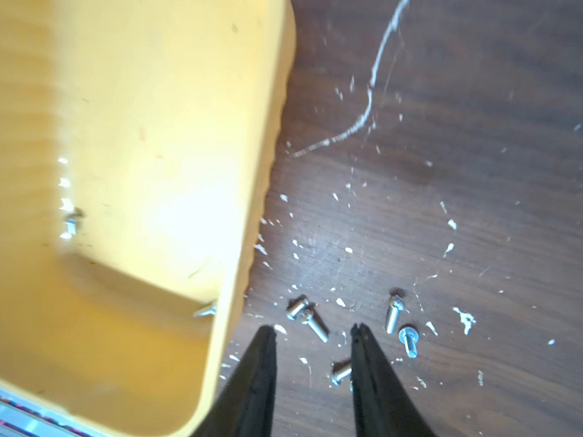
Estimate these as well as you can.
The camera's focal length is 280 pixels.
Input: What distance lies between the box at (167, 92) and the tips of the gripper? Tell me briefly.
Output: The box at (167, 92) lies roughly 15.0 centimetres from the fingertips.
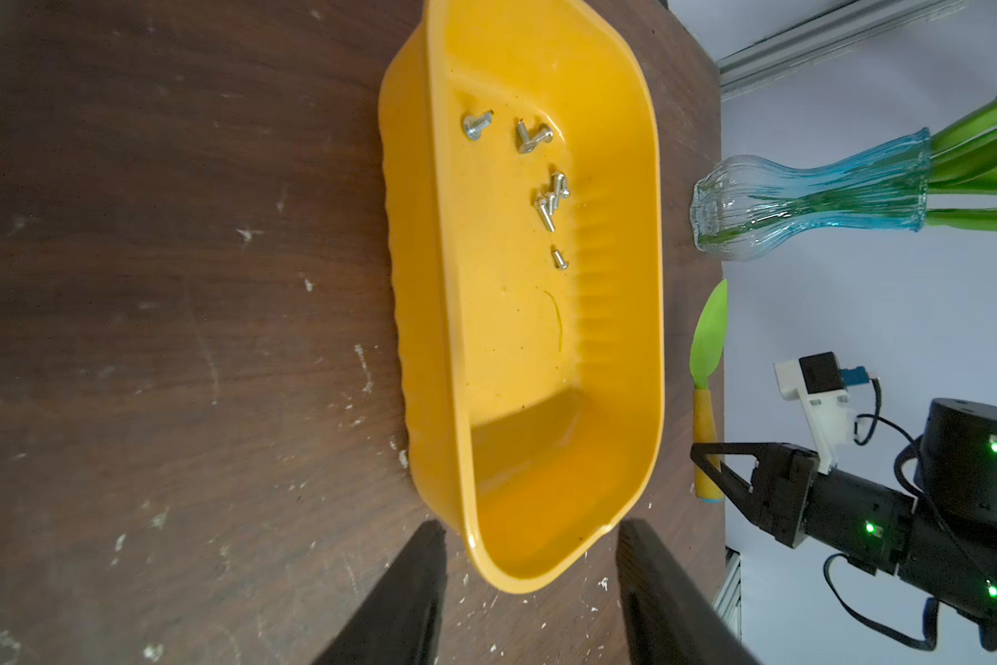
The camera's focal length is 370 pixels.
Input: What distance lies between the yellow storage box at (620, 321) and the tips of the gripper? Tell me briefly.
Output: The yellow storage box at (620, 321) lies roughly 18.2 centimetres from the fingertips.
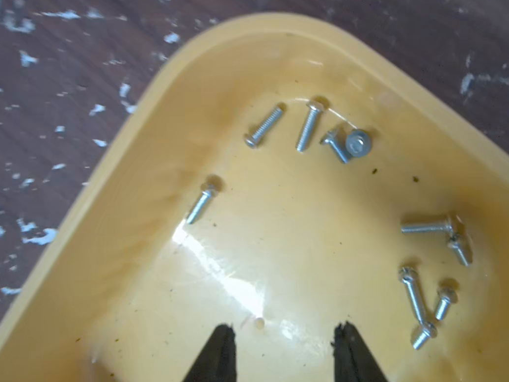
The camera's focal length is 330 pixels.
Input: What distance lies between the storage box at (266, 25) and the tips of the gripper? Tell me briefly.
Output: The storage box at (266, 25) lies roughly 9.0 centimetres from the fingertips.
